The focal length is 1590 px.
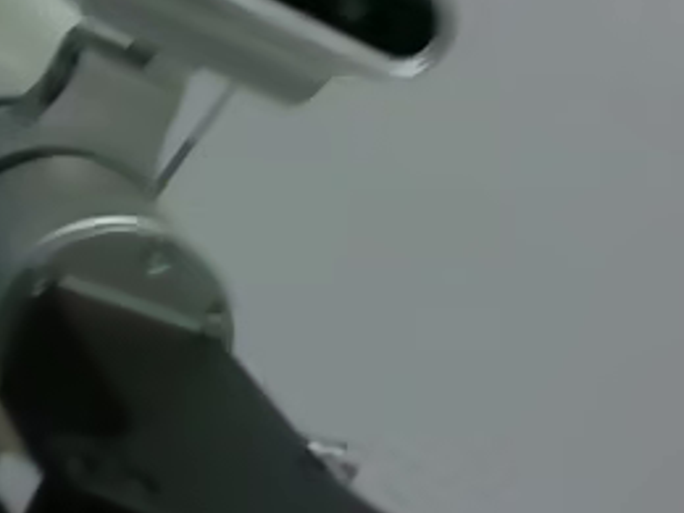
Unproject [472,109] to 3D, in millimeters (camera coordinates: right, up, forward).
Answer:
(63, 71, 776)

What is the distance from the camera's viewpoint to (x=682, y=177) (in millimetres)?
798

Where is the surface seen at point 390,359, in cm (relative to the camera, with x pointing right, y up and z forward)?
(2.4, -5.1, 80.2)

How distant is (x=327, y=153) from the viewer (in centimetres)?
77.2

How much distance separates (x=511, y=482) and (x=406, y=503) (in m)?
0.055

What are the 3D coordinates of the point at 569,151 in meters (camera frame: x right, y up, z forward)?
(0.110, 0.051, 0.788)

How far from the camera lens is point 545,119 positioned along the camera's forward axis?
78.2 centimetres

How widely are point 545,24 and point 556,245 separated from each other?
0.109m

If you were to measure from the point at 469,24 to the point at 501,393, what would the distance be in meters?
0.187

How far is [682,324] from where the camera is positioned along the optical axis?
81.7 cm

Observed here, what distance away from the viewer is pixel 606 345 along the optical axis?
815mm

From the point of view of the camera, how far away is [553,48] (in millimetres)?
774

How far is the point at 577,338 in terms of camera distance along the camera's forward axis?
0.812m

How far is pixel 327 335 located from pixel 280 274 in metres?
0.040

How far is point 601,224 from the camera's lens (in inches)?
31.47

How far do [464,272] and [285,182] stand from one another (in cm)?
10.0

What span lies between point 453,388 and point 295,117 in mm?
161

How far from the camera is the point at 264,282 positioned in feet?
2.572
